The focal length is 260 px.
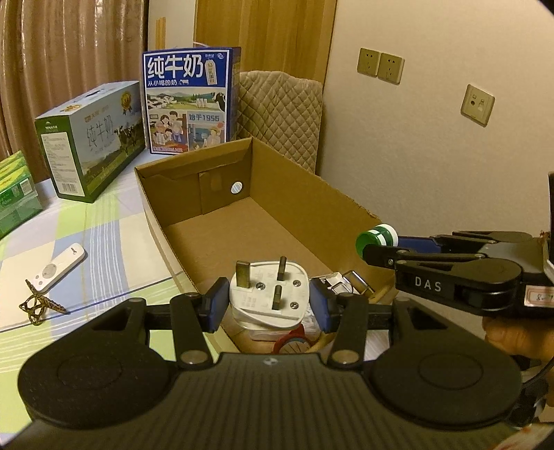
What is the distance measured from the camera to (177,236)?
413mm

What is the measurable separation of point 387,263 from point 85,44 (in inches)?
59.92

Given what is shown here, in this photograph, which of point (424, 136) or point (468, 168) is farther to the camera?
point (424, 136)

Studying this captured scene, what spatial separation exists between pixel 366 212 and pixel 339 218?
4.8cm

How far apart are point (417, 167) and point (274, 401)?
805 mm

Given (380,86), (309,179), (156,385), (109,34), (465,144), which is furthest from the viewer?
(109,34)

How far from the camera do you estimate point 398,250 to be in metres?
0.184

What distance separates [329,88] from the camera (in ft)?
2.823

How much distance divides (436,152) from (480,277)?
67.4cm

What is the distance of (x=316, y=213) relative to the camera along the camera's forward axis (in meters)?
0.375

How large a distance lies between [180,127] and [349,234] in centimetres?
47.9

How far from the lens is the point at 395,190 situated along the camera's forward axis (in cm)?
78.4

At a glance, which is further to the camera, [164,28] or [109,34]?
[109,34]

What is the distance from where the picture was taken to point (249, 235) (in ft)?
1.426

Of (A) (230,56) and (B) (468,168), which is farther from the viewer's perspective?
(B) (468,168)

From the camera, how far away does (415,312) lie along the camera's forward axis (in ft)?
0.259

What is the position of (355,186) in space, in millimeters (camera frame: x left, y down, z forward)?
(-315, -130, 923)

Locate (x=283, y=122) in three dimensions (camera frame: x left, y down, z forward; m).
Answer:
(-0.041, -0.317, 0.787)

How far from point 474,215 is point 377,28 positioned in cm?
63.8

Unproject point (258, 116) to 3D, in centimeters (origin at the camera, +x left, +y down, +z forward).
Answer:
(3.7, -31.0, 72.6)

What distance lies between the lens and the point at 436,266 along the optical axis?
133 mm

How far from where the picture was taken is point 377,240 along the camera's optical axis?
0.217 metres

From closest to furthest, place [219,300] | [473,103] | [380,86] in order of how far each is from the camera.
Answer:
1. [219,300]
2. [473,103]
3. [380,86]
